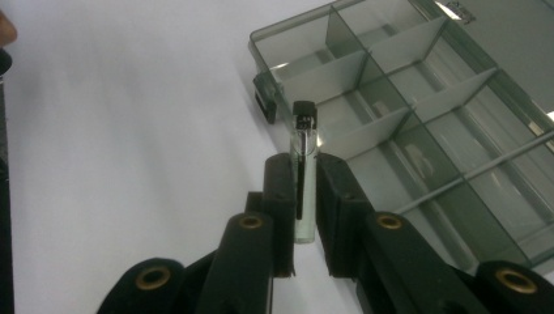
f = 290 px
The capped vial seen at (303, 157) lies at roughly 0.086 m from the camera.
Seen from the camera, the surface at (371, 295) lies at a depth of 0.064 m.
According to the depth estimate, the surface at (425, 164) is 0.176 m from the camera.
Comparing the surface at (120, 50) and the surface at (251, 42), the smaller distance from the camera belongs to the surface at (251, 42).
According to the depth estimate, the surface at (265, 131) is 0.212 m from the camera.
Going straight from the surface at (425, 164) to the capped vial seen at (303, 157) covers 0.124 m.
